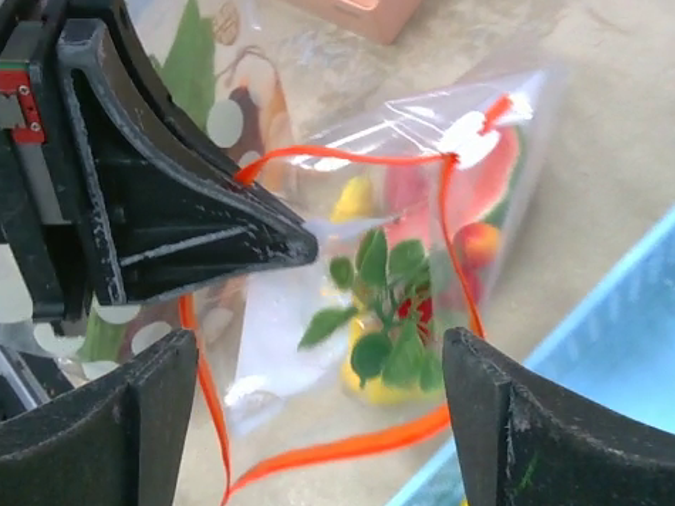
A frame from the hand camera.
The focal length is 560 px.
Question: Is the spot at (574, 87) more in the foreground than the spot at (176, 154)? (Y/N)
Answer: N.

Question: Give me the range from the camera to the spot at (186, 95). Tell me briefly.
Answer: 13.1 inches or so.

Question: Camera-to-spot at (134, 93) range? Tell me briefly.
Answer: Roughly 6.6 inches from the viewpoint.

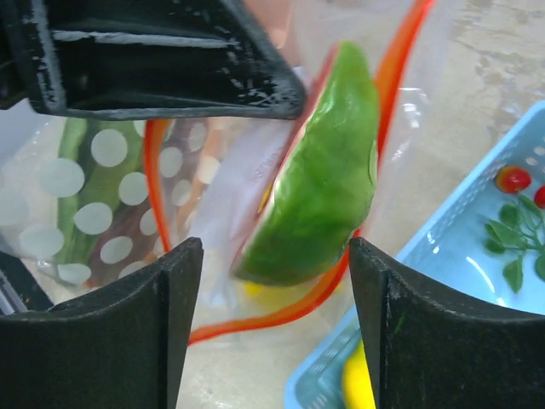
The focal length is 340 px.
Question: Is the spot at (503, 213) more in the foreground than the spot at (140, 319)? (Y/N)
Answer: N.

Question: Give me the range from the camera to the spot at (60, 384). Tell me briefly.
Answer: 2.3 inches or so.

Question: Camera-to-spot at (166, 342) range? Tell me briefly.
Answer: Roughly 4.0 inches from the viewpoint.

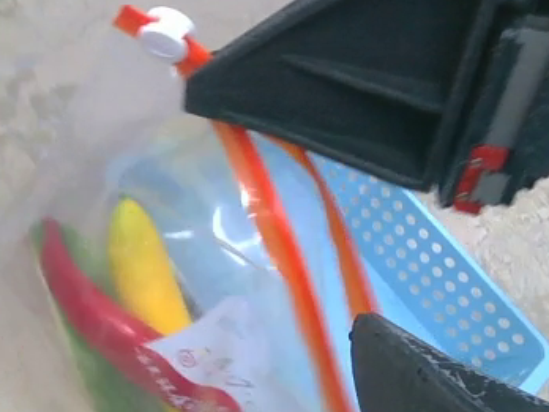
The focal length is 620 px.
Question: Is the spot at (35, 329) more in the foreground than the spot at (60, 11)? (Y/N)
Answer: Y.

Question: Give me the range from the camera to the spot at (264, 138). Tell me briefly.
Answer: 7.7 inches or so.

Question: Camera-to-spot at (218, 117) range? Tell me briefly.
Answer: Roughly 7.5 inches from the viewpoint.

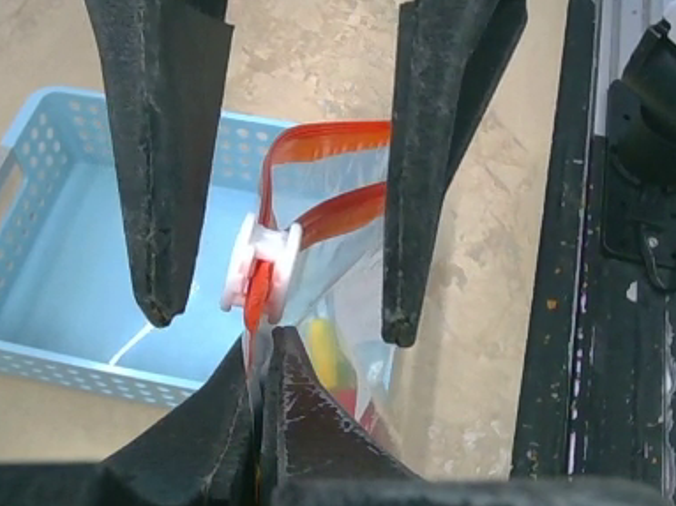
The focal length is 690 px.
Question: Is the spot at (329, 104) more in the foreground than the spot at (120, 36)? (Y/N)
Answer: N.

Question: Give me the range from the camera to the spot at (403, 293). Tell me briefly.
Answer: 3.9 inches or so.

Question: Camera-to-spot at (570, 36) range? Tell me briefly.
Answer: Roughly 27.4 inches from the viewpoint.

